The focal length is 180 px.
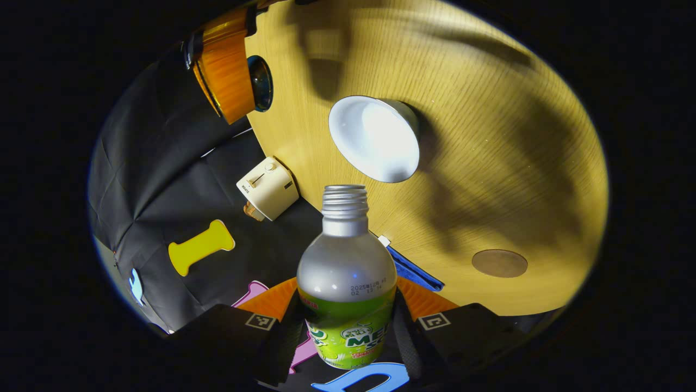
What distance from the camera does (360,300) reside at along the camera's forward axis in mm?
78

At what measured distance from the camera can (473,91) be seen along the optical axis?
0.073 meters

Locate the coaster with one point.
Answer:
(499, 262)

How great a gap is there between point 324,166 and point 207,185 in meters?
0.664

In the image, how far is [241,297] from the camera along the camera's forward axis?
35.9 centimetres

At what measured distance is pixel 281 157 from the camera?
488 mm

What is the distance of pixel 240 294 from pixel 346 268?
51.4 centimetres

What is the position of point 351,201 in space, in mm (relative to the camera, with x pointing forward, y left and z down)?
(94, 0, 1)

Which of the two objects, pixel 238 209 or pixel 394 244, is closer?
pixel 394 244

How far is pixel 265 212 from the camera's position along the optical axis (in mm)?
521

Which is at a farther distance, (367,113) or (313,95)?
(313,95)

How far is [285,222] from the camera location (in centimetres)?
58.9

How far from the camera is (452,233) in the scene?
22.4cm

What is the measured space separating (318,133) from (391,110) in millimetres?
192

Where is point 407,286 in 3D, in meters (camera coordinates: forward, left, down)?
(0.111, -0.041, 0.072)

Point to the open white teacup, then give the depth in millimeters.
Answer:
[374,138], 145 millimeters

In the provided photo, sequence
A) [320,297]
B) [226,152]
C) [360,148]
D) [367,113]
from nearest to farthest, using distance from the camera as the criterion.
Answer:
[320,297]
[367,113]
[360,148]
[226,152]

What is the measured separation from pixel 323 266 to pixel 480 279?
0.363 m

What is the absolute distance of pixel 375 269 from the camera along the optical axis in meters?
0.086
